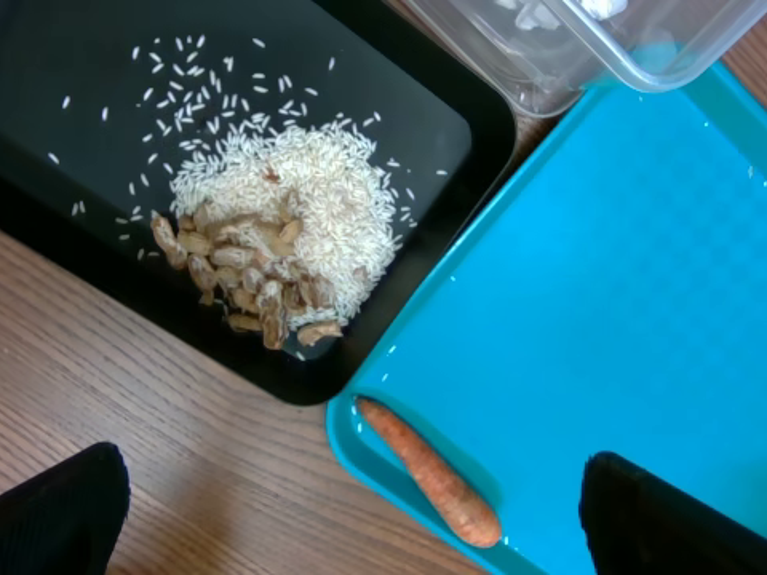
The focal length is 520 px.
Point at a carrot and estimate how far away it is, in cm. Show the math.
Location: (427, 470)
Opposite edges: (357, 404), (496, 543)
Size in the image = sqrt((496 - 357)^2 + (543 - 404)^2) = 197 px
True size: about 11.9 cm
Depth = focal length * true size / size in the image = 520 * 11.9 / 197 = 31.4 cm
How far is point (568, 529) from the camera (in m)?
0.35
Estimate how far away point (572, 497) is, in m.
0.34
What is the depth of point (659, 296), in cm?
31.2
